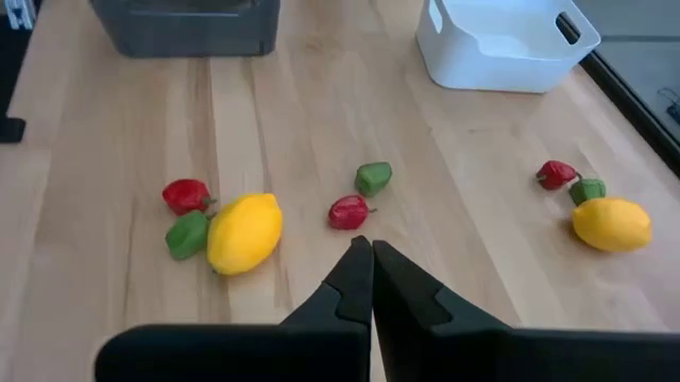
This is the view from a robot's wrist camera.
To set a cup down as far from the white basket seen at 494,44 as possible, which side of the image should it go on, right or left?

left

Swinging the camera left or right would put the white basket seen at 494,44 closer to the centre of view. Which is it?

right

